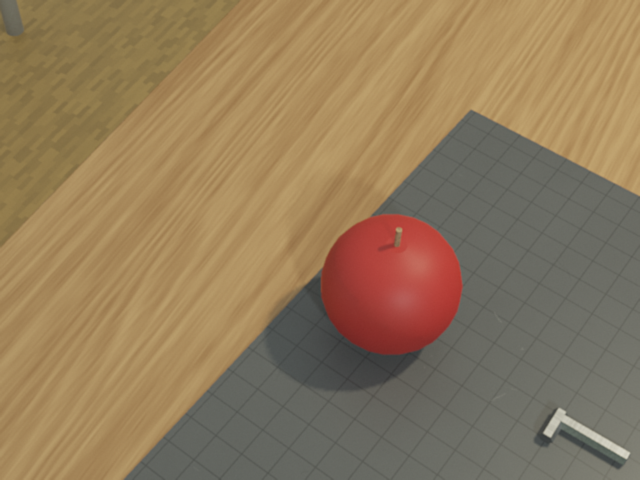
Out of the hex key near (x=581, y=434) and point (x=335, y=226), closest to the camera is the hex key near (x=581, y=434).
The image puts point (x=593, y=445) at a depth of 42.7 centimetres.
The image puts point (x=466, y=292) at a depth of 47.8 centimetres.
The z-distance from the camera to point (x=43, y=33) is 158.0 centimetres.
